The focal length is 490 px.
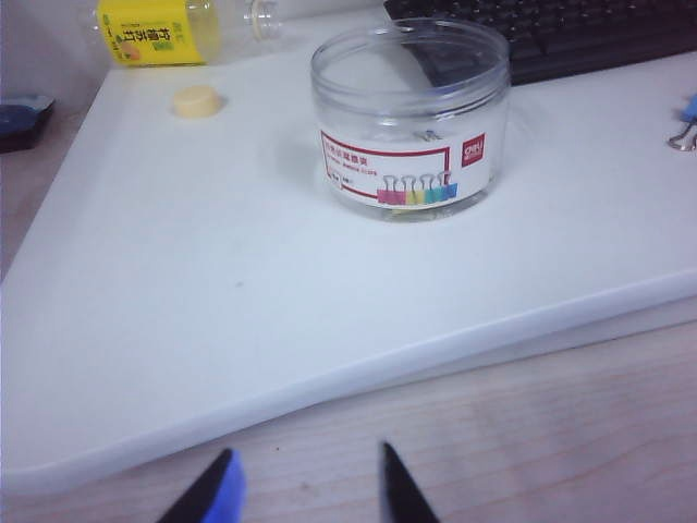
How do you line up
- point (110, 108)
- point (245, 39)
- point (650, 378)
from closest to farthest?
point (650, 378)
point (110, 108)
point (245, 39)

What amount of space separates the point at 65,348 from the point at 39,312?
0.106ft

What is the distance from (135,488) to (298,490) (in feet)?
0.25

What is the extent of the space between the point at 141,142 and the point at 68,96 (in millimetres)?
275

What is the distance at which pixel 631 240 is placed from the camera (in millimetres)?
230

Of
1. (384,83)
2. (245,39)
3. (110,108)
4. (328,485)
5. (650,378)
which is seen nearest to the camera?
(328,485)

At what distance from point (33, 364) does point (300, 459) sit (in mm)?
122

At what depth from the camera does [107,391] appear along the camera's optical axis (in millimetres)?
196

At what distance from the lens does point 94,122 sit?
0.39m

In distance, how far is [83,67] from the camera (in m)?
0.53

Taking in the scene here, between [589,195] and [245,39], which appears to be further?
[245,39]

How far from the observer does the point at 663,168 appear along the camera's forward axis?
0.876 feet

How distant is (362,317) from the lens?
0.693ft

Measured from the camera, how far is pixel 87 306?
0.765 feet

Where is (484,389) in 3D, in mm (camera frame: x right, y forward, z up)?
(63, 246, -63)

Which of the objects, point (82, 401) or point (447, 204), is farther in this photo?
point (447, 204)

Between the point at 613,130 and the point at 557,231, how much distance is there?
0.11 meters

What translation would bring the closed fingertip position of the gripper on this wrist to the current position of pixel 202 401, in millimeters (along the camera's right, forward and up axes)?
(-50, 93, -15)

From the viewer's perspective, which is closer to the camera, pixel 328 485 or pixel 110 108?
pixel 328 485

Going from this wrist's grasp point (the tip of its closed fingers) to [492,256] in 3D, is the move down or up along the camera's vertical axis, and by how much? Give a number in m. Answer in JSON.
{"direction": "up", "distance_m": 0.041}

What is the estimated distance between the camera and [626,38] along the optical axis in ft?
1.17

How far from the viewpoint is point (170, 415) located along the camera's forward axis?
18.5 centimetres

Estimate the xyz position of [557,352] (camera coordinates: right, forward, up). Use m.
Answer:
(0.103, 0.257, -0.046)

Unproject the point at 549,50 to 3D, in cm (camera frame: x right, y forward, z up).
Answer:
(13.5, 35.0, 14.9)

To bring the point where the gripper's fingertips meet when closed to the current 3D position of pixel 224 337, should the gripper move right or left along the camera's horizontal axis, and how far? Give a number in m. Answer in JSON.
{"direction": "left", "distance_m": 0.047}

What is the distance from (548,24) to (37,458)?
407 mm

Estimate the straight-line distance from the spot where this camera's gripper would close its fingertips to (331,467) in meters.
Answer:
0.14
